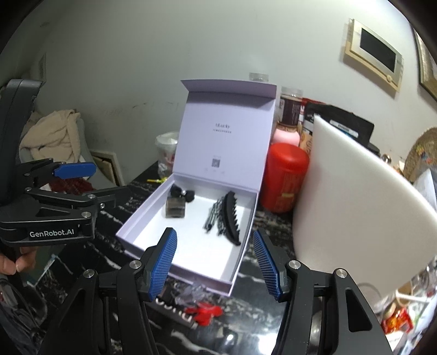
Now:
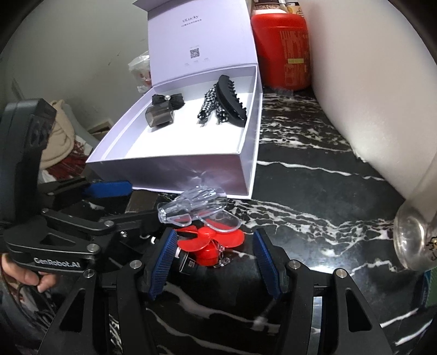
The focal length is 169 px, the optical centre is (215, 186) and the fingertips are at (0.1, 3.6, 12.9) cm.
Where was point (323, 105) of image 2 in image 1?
[294, 233]
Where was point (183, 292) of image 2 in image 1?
[185, 337]
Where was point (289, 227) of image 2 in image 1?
[246, 314]
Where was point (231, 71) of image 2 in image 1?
[238, 190]
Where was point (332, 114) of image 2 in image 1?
[296, 244]
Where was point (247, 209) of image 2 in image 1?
[226, 301]
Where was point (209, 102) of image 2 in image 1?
[216, 215]
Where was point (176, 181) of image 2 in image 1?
[182, 274]
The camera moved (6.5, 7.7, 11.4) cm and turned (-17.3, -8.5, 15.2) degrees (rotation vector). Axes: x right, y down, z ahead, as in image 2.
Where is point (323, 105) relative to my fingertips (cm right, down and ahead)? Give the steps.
Match in image 1: (294, 233)
Lens distortion: too large to triangulate
Estimated depth ≈ 19.6 cm
Right of the camera ≈ 16.5 cm
Down from the camera ≈ -12.4 cm
Offset = (right, down, depth) − fingertips = (16.5, -12.4, 19.6) − (0.1, 3.6, 12.9) = (16.4, -16.0, 6.7) cm
Would the fingertips close on that exact spot? no
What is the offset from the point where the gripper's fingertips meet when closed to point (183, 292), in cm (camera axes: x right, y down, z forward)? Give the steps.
Match in image 1: (185, 337)
Lens distortion: too large to triangulate
Estimated depth ≈ 12.1 cm
Right of the camera ≈ -2.7 cm
Down from the camera ≈ 9.1 cm
Offset = (right, down, depth) − fingertips = (-2.7, 9.1, 12.1) − (0.1, 3.6, 12.9) = (-2.8, 5.5, -0.8) cm
Would the fingertips close on that exact spot? no
